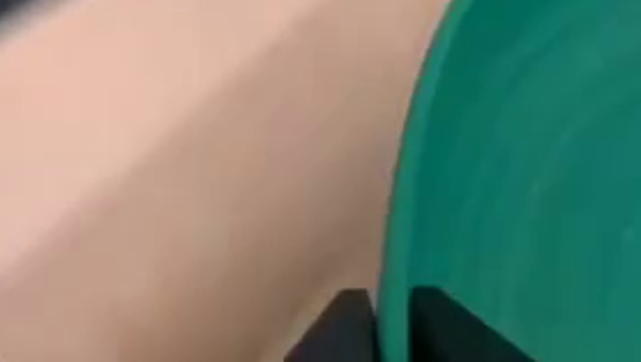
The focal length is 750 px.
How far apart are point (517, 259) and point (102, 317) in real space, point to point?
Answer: About 7.6 centimetres.
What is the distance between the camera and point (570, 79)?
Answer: About 14.9 centimetres.
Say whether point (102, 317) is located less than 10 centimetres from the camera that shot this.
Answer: Nope.
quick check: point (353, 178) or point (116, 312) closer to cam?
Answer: Point (116, 312).
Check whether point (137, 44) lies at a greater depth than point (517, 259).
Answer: Yep.
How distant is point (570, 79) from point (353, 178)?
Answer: About 4.9 centimetres.
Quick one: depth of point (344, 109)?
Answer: About 17.3 centimetres.
